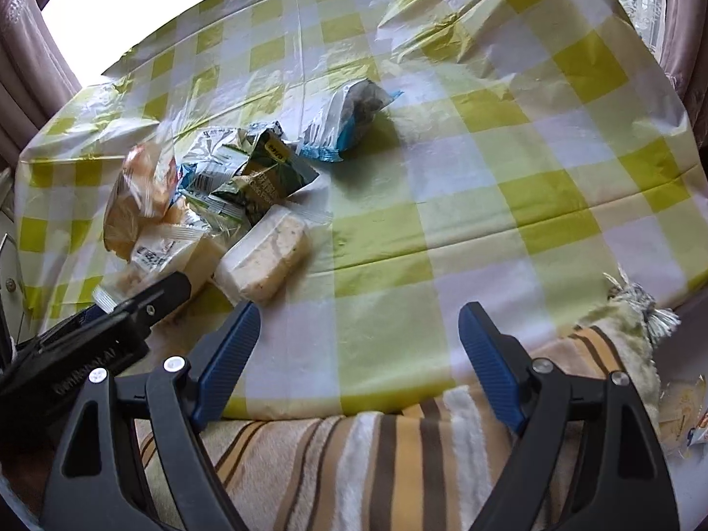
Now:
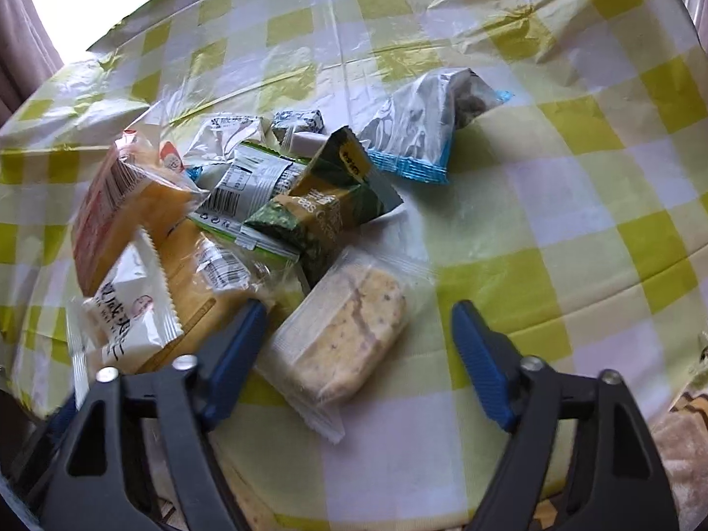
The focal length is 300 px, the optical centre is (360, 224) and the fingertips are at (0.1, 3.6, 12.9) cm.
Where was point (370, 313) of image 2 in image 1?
[282, 242]
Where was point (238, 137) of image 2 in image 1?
[221, 142]
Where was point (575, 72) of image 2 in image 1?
[490, 64]
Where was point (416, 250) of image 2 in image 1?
[324, 206]
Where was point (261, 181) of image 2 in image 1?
[227, 170]
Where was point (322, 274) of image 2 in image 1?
[257, 222]
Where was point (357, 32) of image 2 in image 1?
[317, 54]
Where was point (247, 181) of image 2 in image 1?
[219, 170]
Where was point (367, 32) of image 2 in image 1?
[326, 54]
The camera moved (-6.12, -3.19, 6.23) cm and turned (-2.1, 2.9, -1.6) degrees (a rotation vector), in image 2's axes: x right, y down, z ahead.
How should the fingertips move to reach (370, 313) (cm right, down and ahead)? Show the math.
Same point in image 1: (282, 242)
Lens distortion: small
With the camera's turn undone = (282, 242) rotated by (2.1, -2.9, 1.6) degrees = (265, 229)
Parallax in x = 265 - 370 = -105 px
Pixels from centre = 265 - 360 = -95 px
Depth = (focal length * move right - pixels from centre * move ahead) / parallax = (300 * (-6.12) - (-95) * 6.23) / (-105) = (-1836 - (-591.85)) / (-105) = -1244.15 / (-105) = 11.8 cm
Right of the camera = (x - centre x) * depth / focal length = (370 - 360) * 11.8 / 300 = 0.4 cm
Down from the camera = (y - centre y) * depth / focal length = (313 - 224) * 11.8 / 300 = 3.5 cm
Offset = (right, down, depth) - fingertips = (0.4, 3.5, 11.8) - (0.1, 3.6, 12.9) = (0.3, -0.1, -1.1) cm
Would the fingertips close on that exact spot? yes
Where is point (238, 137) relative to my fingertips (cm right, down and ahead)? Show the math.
Same point in image 1: (221, 142)
Lens distortion: too large to triangulate
Estimated depth ~ 19.1 cm
Right of the camera ~ -8.5 cm
Down from the camera ~ -6.1 cm
Offset = (right, down, depth) - fingertips = (-8.5, -6.1, 19.1) - (0.1, 3.6, 12.9) = (-8.6, -9.7, 6.2) cm
Would the fingertips close on that exact spot? no
